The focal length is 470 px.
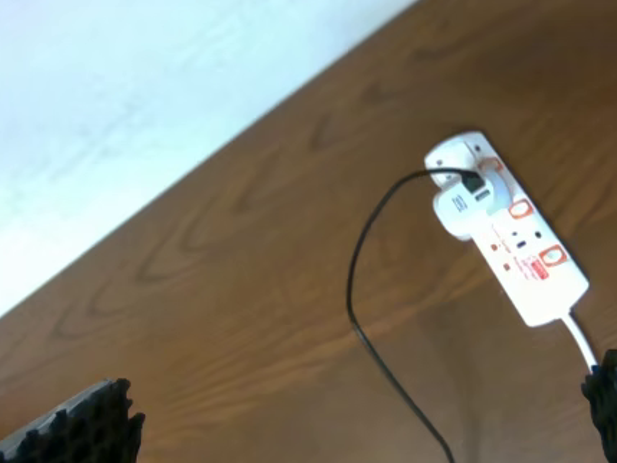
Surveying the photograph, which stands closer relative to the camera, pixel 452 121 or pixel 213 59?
pixel 452 121

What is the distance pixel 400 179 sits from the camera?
531 mm

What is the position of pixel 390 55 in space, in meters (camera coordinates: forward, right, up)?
(0.581, 0.104, 0.221)

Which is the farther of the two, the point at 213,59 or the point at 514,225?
the point at 213,59

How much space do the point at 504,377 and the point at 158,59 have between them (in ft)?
1.626

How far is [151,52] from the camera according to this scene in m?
0.528

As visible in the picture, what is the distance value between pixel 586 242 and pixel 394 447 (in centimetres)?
27.4

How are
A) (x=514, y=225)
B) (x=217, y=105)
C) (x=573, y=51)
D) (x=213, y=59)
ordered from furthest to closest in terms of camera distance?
(x=217, y=105), (x=213, y=59), (x=573, y=51), (x=514, y=225)

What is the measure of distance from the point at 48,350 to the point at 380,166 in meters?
0.609

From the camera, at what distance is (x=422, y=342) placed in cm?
47.2

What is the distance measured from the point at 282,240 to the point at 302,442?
0.773 ft

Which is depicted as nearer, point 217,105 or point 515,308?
point 515,308

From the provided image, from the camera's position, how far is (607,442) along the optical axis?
82mm

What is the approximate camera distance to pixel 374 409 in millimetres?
480

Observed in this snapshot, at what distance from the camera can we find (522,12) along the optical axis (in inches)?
19.93

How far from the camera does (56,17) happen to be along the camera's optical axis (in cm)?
46.3

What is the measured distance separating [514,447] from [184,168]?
553 mm

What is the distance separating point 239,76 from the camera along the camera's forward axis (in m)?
0.597

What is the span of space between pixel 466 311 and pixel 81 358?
1.907 feet

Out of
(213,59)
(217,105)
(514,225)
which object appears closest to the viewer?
(514,225)

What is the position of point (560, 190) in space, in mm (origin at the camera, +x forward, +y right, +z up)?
(444, 250, 41)

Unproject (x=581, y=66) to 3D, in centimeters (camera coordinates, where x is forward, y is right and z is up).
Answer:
(46.1, 28.2, 17.0)

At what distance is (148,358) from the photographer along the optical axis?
25.97 inches
